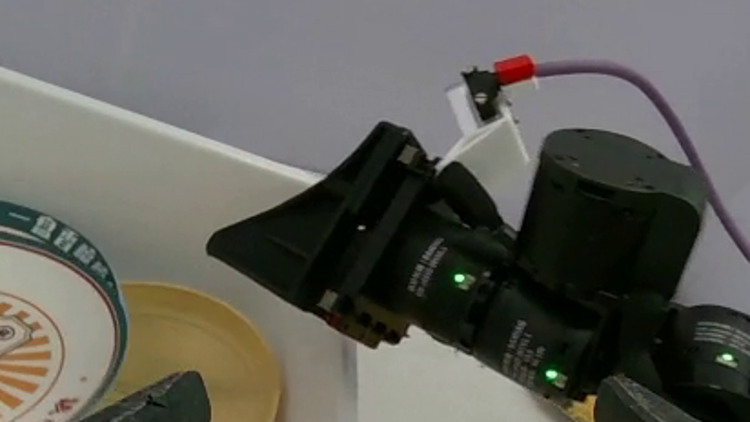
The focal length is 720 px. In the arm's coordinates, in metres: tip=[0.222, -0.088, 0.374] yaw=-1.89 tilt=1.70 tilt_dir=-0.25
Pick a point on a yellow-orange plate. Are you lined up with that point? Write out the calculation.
Yellow-orange plate: pixel (184, 330)
Where the gripper would land if lowered vertically: below the picture
Error right in the picture ≈ -0.031 m
Error up in the picture ≈ 0.273 m
Picture right, in the arm's axes = (cos(yaw), sin(yaw)) = (cos(-1.89), sin(-1.89)) = (-0.314, -0.949)
Picture up, in the arm's axes = (-sin(yaw), cos(yaw)) = (0.949, -0.314)
Move = error right × picture right + error up × picture up = -0.031 × (-0.314, -0.949) + 0.273 × (0.949, -0.314) = (0.269, -0.056) m
Goal = tip + move = (0.222, -0.088) + (0.269, -0.056) = (0.491, -0.144) m
Length of the move = √(0.269² + (-0.056)²) = 0.275 m
Lined up (within 0.02 m)? 0.275 ≥ 0.02, so no
